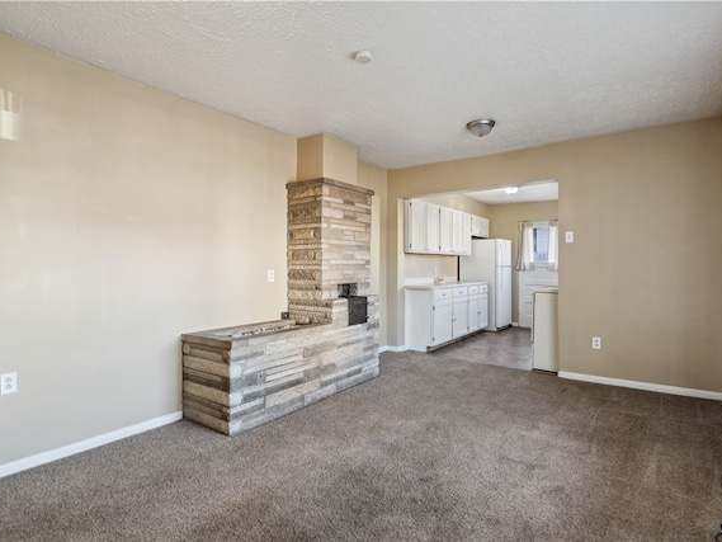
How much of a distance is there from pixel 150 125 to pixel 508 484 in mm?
3299

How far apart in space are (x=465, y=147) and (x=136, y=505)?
4.11 meters

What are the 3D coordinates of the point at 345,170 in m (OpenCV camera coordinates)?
(-0.15, -1.03, 4.06)

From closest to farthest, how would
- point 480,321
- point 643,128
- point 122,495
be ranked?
point 122,495 < point 643,128 < point 480,321

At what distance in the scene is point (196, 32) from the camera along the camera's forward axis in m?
2.20

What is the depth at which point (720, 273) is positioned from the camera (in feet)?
11.1

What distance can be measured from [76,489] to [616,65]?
4.04 metres

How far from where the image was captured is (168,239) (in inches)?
117

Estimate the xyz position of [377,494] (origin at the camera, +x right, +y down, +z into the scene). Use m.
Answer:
(0.09, 1.15, 2.03)

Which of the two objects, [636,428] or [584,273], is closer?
[636,428]

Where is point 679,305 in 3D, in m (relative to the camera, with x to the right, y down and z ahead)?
(2.90, 0.31, 3.55)

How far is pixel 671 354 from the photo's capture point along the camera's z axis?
11.7 ft

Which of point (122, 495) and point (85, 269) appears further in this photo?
point (85, 269)

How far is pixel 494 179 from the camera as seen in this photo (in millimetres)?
4501

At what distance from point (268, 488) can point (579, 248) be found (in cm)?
362

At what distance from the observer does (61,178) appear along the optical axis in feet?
8.05

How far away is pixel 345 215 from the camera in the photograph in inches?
156

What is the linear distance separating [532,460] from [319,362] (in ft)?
5.90

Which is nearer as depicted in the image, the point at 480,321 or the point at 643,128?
the point at 643,128

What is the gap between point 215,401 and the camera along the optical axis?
2819 millimetres

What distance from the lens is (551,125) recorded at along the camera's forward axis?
3588 millimetres

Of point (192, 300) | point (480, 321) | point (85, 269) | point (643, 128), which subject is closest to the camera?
point (85, 269)

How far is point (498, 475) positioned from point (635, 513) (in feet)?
2.08
